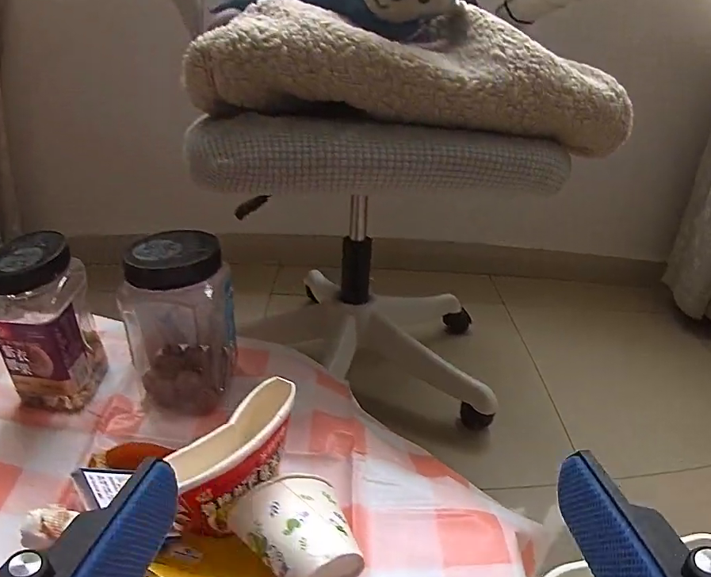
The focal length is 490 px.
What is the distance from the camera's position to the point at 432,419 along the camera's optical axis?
840 millimetres

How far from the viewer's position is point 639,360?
1.027 metres

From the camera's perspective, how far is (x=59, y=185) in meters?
1.206

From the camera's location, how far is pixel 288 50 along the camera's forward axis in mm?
451

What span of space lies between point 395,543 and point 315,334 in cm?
56.6

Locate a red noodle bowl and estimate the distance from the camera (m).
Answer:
(236,469), 0.308 m

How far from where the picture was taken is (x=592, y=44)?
1.082 meters

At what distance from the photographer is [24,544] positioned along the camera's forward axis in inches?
10.86

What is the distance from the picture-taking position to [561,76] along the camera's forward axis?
0.503m

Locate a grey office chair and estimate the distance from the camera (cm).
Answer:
[371, 152], 47.4 cm

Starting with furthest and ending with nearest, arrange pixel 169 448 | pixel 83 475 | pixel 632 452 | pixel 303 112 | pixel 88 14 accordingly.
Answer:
1. pixel 88 14
2. pixel 632 452
3. pixel 303 112
4. pixel 169 448
5. pixel 83 475

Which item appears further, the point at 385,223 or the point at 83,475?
the point at 385,223

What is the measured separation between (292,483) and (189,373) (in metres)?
0.168

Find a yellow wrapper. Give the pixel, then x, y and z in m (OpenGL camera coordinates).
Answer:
[220, 576], at (-0.097, -0.202, -0.293)

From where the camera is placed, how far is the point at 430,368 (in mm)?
806

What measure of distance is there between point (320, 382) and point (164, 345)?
0.180 meters

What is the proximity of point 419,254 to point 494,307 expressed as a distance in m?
0.265

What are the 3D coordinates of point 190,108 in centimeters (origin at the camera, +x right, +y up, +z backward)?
(-42.4, 47.0, -115.3)

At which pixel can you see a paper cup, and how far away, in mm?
(300,529), 294 mm

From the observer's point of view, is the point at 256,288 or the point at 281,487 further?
the point at 256,288

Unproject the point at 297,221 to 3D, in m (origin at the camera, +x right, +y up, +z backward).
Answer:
(-0.157, 0.183, -1.319)
